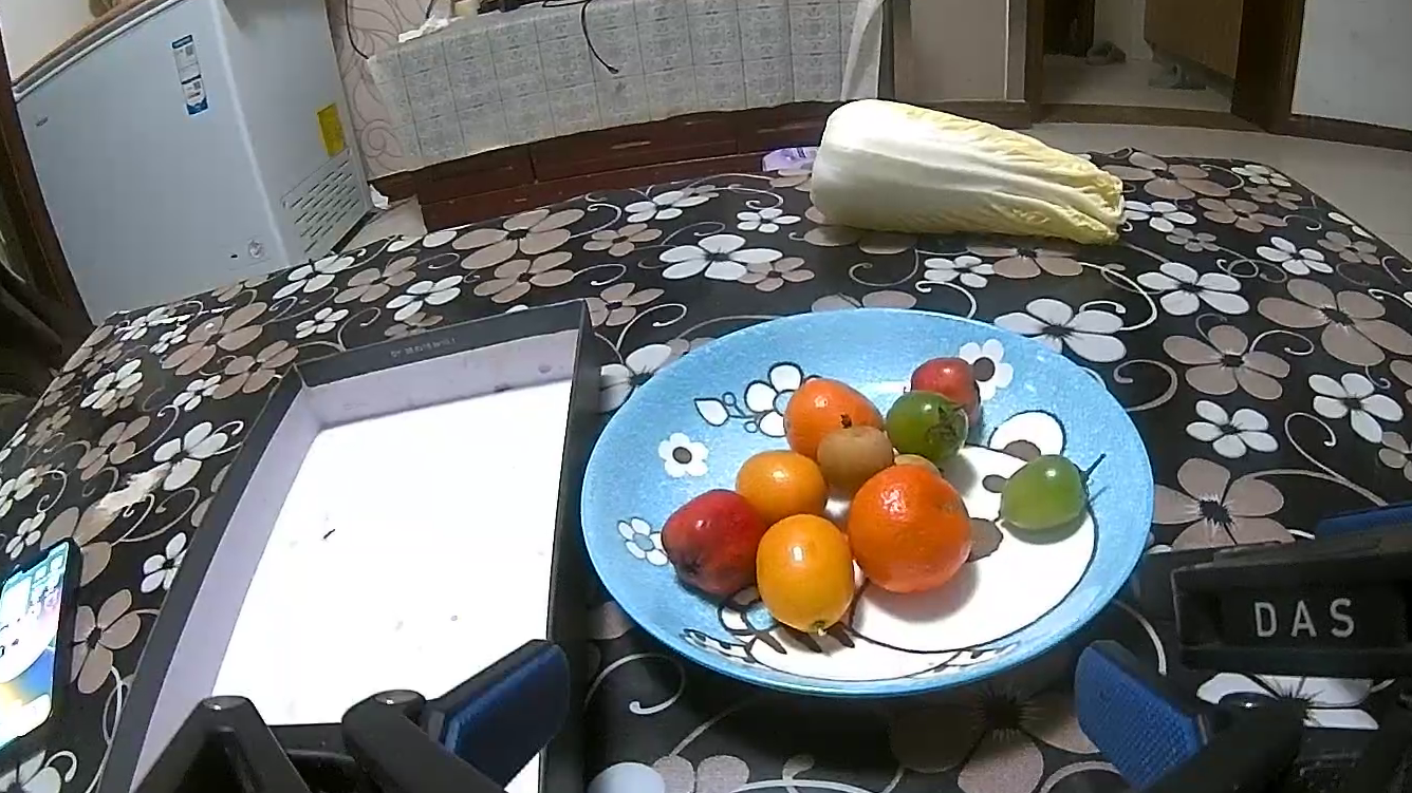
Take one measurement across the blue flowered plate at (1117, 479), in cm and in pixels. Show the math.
Real span ≈ 19.9 cm
Opposite edges: (582, 496), (1153, 510)
Span in pixels = √((1153 - 582)² + (510 - 496)²) = 571 px
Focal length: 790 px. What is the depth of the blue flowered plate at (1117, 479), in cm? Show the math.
Depth = focal length × real span / span in pixels = 790 × 19.9 / 571 = 27.5 cm
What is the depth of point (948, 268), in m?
0.467
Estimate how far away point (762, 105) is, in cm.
171.1
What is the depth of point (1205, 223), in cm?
51.9
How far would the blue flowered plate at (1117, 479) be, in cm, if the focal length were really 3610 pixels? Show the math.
Depth = focal length × real span / span in pixels = 3610 × 19.9 / 571 = 125.8 cm
